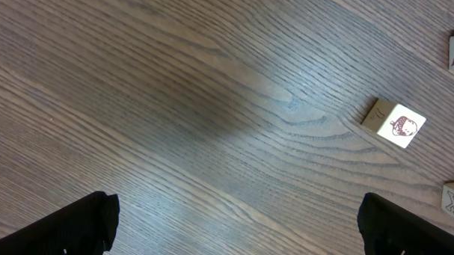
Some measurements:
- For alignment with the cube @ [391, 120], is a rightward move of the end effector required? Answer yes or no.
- yes
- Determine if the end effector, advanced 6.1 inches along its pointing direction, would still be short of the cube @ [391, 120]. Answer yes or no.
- no
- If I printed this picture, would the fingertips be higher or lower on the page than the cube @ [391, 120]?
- lower
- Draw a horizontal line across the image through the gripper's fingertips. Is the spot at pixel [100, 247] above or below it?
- below
